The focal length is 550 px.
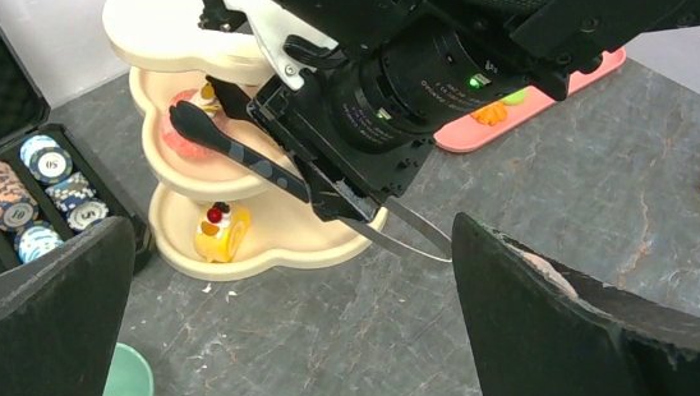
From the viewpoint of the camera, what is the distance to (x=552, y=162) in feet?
2.056

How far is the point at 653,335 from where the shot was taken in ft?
0.248

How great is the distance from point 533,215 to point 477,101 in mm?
372

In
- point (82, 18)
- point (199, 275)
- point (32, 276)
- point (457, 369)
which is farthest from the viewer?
point (82, 18)

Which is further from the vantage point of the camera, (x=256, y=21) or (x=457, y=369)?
(x=457, y=369)

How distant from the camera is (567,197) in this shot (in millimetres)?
599

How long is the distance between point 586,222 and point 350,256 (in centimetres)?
24.1

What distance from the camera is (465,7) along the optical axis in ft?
0.704

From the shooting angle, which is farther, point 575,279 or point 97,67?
point 97,67

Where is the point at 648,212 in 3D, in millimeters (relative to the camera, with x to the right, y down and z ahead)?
(300, 13, 589)

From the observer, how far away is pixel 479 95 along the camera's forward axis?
0.236 meters

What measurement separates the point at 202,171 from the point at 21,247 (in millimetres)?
208

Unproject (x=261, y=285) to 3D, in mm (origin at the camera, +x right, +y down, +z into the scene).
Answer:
(-86, 83, 528)

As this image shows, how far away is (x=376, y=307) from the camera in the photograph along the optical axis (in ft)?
1.700

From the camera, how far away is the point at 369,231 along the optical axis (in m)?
0.394

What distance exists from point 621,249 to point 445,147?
0.655 feet

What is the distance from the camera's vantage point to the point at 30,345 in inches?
3.48

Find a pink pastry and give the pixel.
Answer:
[187, 147]
